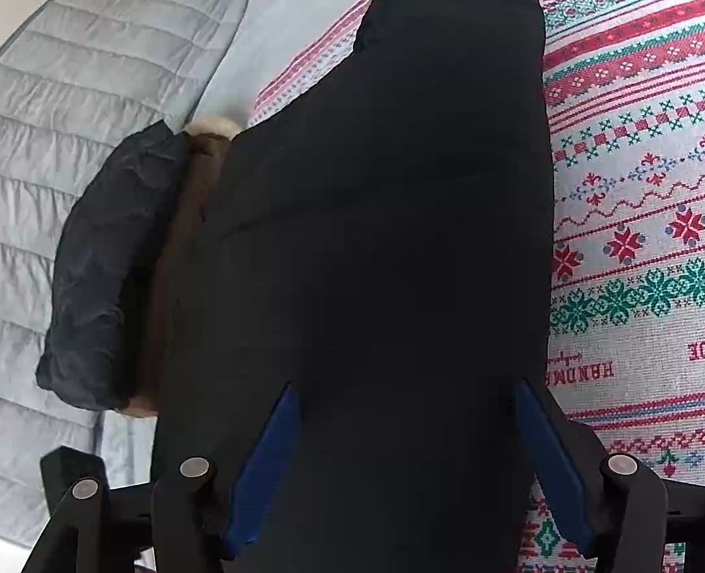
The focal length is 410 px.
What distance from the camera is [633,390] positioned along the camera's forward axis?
0.423ft

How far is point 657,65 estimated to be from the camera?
0.145 meters

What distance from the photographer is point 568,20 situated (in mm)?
195

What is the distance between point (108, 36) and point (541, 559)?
1274mm

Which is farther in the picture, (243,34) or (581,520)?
(243,34)

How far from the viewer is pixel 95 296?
0.409 meters

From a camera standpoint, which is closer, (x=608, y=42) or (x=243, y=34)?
(x=608, y=42)

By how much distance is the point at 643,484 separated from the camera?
5.8 centimetres

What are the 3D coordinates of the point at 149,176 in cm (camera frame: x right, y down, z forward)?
(-26.3, -13.6, 46.4)

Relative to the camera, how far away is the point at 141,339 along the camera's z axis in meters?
0.421

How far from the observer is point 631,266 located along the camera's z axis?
0.142 m

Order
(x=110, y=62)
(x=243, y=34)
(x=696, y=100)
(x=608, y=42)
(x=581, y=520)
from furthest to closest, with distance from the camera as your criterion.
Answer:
(x=243, y=34), (x=110, y=62), (x=608, y=42), (x=696, y=100), (x=581, y=520)

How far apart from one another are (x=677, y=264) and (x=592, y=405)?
0.069m

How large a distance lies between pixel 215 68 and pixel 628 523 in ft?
4.001

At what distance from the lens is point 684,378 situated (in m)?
0.114

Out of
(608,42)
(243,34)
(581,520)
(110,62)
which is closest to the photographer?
(581,520)

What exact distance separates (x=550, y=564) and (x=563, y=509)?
0.328 ft

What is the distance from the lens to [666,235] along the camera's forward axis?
132 millimetres

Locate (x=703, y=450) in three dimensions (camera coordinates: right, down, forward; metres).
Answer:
(0.125, 0.063, 0.099)

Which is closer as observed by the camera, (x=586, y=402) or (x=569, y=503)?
(x=569, y=503)

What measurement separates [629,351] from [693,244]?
5.3 centimetres

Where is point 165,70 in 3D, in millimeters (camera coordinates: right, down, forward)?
(-517, -557, 889)
